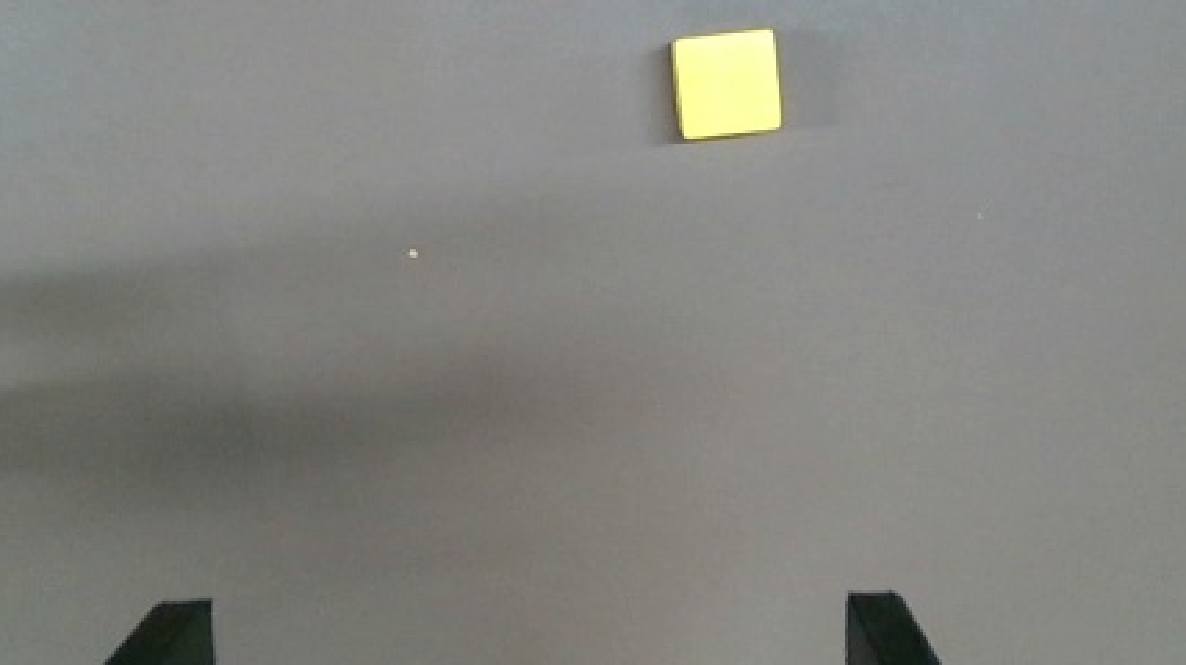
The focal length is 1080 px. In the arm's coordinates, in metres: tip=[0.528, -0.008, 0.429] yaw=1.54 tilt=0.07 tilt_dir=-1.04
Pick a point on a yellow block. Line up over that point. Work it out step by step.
Yellow block: pixel (727, 70)
Going straight down, the gripper lands at: (618, 217)
Offset right in the image ≈ 0.056 m
Offset up in the image ≈ 0.079 m
Image right, in the arm's axes = (cos(yaw), sin(yaw)) = (cos(1.54), sin(1.54)) = (0.031, 1.000)
Image up, in the arm's axes = (-sin(yaw), cos(yaw)) = (-1.000, 0.031)
Move = offset right × image right + offset up × image up = 0.056 × (0.031, 1.000) + 0.079 × (-1.000, 0.031) = (-0.077, 0.058) m
New position = tip + move = (0.528, -0.008) + (-0.077, 0.058) = (0.451, 0.050) m
Distance to move = √((-0.077)² + 0.058²) = 0.096 m
Already lined up (within 0.02 m)? 0.096 ≥ 0.02, so no
